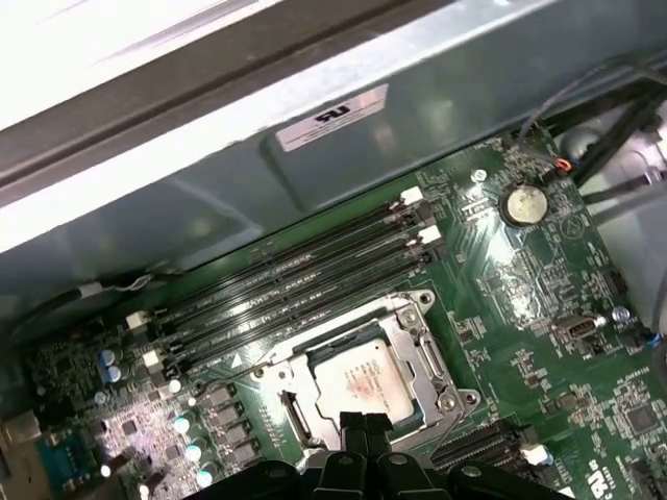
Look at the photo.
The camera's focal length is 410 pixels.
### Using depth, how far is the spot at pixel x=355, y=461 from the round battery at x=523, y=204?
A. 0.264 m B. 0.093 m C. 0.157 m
C. 0.157 m

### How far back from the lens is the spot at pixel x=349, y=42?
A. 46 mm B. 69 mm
B. 69 mm

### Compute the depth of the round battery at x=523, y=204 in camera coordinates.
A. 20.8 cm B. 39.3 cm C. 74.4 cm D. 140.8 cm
A. 20.8 cm

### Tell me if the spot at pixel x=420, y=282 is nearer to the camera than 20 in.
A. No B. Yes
B. Yes

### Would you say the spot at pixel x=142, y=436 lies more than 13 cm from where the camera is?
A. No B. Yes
B. Yes

